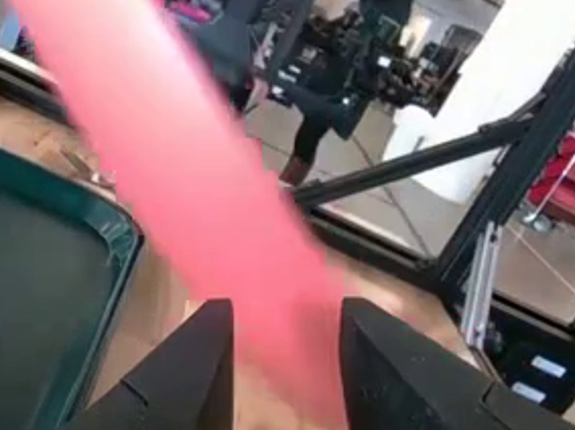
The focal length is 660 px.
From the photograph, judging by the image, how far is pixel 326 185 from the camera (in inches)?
30.78

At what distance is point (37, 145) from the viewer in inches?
24.97

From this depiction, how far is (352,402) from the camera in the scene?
0.10m

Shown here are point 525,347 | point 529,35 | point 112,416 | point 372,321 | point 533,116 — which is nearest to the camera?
point 112,416

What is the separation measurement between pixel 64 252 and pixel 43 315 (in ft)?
0.29

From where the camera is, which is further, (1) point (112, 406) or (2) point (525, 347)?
(2) point (525, 347)

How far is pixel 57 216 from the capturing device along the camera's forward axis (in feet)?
1.72

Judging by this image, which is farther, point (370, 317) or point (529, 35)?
point (529, 35)

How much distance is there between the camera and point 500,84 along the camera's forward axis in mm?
4274

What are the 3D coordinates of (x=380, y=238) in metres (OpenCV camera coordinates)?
(0.115, 0.029, 0.841)

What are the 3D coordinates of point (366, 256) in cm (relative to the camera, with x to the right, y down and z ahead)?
(9.3, 5.0, 79.9)

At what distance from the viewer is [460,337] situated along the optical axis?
0.73 m

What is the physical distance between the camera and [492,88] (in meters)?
4.30

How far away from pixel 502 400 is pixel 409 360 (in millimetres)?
14

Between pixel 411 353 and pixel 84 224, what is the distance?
0.48 metres

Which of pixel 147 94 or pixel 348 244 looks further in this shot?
pixel 348 244

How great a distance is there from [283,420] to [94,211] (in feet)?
0.77

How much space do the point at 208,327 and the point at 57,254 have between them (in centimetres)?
40.9

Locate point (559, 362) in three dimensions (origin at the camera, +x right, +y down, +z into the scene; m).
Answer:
(0.340, 0.185, 0.854)

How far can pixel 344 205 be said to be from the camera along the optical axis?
0.86 meters

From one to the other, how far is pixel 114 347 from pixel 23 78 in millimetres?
447

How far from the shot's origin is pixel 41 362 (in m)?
0.36

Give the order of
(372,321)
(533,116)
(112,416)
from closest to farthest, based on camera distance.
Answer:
1. (112,416)
2. (372,321)
3. (533,116)
